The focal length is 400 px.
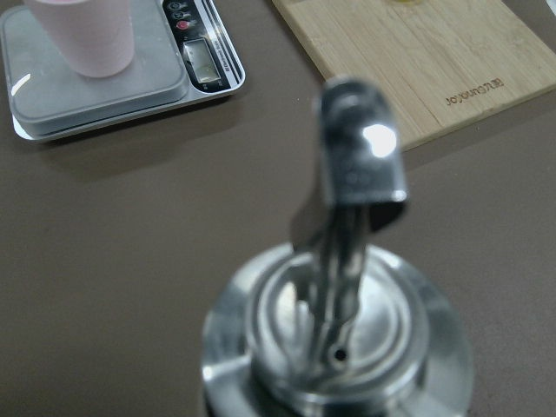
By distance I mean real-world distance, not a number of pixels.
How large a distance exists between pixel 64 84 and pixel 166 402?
26.6 cm

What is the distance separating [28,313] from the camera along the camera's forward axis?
0.962 ft

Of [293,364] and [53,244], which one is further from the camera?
[53,244]

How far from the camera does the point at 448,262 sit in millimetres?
332

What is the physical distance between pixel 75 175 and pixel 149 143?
6.8 cm

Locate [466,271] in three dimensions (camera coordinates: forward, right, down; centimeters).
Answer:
(32.9, 15.3, 5.3)

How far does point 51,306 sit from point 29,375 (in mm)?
48

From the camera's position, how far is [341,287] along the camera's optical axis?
11.5 centimetres

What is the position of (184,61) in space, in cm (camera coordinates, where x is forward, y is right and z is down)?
(37.9, -8.9, -13.8)

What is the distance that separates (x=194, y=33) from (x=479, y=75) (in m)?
0.287

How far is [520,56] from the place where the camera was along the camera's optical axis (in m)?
0.419

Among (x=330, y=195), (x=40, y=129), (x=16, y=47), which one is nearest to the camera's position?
(x=330, y=195)

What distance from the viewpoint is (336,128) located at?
0.096 metres

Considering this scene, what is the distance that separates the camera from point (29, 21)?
36.5 centimetres

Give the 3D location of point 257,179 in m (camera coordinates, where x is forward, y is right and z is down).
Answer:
(0.354, -0.019, -0.025)

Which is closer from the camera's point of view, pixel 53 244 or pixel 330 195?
pixel 330 195

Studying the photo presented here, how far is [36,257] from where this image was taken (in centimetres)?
31.1

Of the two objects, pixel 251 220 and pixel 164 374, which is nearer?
pixel 164 374

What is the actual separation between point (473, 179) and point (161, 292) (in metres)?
0.289

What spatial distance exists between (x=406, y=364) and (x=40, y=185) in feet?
1.083

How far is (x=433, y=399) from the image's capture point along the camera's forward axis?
121 mm

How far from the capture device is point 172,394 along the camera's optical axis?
276 mm

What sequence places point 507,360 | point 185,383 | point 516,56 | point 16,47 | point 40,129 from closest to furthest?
point 185,383 < point 507,360 < point 40,129 < point 16,47 < point 516,56
